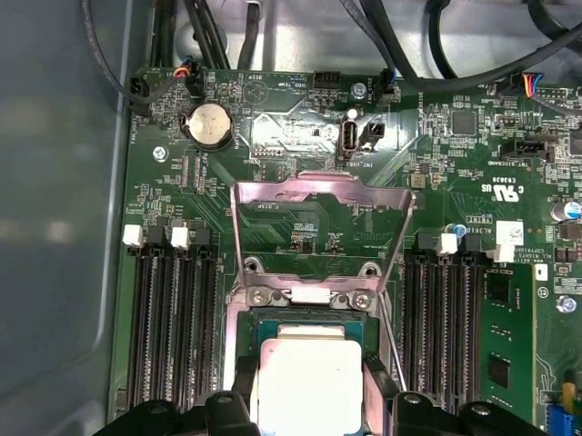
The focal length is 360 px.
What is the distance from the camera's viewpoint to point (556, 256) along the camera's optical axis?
16.9 centimetres

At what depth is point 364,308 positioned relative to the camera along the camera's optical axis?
161 millimetres

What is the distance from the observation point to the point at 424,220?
171 mm

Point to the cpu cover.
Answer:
(318, 189)

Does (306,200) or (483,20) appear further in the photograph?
(483,20)

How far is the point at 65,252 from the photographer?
0.134 meters

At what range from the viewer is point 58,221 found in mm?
129

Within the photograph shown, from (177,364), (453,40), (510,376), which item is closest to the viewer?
(510,376)

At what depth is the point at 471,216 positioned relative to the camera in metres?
0.171

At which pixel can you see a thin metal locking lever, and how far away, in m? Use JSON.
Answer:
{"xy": [390, 341], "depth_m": 0.164}

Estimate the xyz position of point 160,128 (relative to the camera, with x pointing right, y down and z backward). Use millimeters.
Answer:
(-62, -45, -174)

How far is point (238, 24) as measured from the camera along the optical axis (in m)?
0.197

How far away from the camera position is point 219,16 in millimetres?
197

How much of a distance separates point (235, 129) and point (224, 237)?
0.172 feet

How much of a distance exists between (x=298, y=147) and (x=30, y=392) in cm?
14.1

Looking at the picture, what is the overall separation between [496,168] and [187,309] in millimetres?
161

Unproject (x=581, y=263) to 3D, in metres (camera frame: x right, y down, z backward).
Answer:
(0.139, 0.020, -0.170)

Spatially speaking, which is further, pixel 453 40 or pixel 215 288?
pixel 453 40
